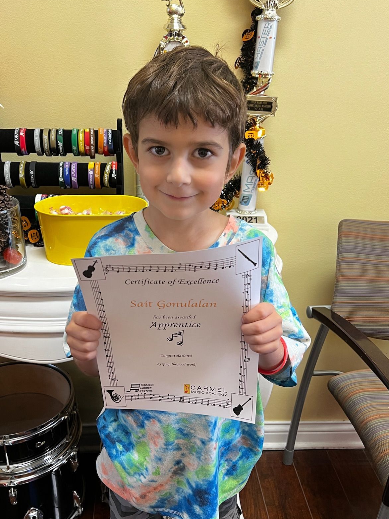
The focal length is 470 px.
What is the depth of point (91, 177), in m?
1.17
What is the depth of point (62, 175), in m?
1.17
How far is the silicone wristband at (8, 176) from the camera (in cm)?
116.6
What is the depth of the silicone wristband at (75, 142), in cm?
115.4
